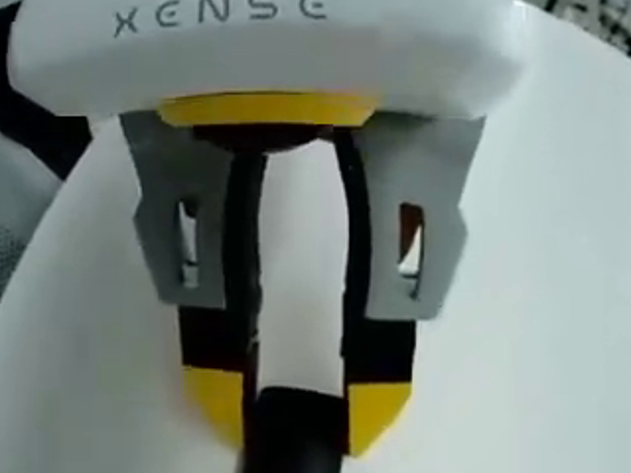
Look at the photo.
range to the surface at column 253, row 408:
14.9 cm.
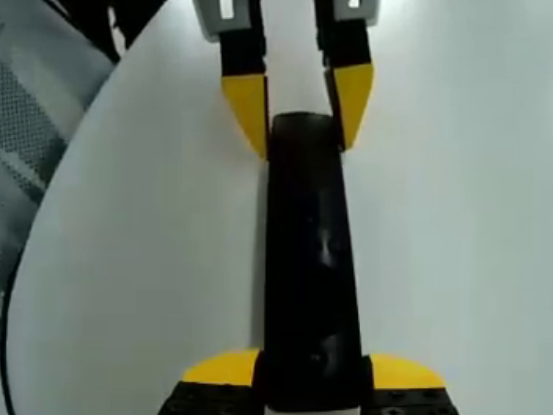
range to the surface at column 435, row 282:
14.4 cm.
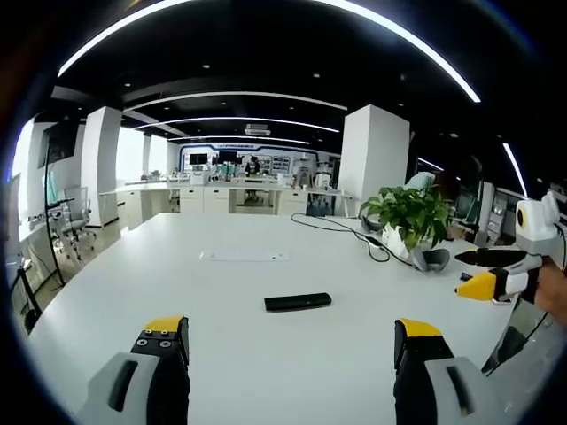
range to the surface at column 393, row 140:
267.6 cm.
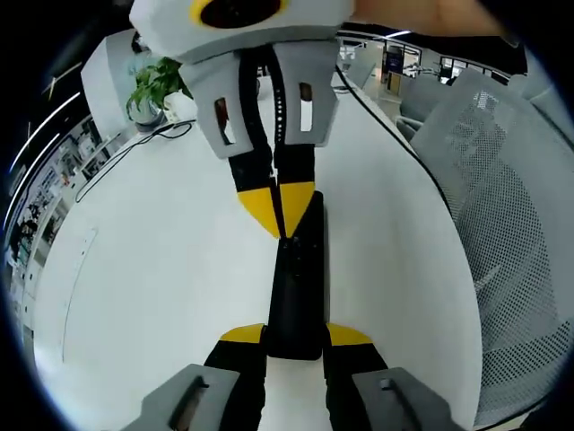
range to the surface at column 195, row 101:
7.7 cm.
